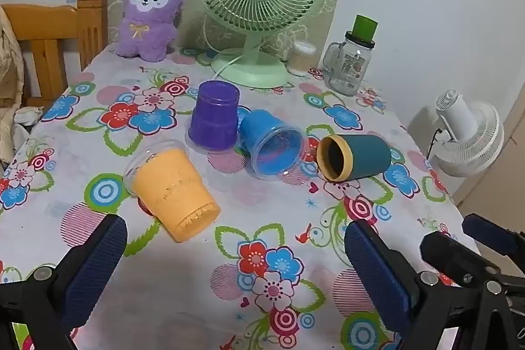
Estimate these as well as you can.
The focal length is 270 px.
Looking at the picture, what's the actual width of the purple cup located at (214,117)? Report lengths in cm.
6
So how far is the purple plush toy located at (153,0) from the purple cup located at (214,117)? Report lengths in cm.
34
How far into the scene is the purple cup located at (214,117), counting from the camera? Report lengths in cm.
34
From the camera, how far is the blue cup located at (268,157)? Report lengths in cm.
37
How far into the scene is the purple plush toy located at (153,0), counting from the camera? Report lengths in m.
0.50
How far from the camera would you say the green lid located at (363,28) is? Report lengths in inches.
20
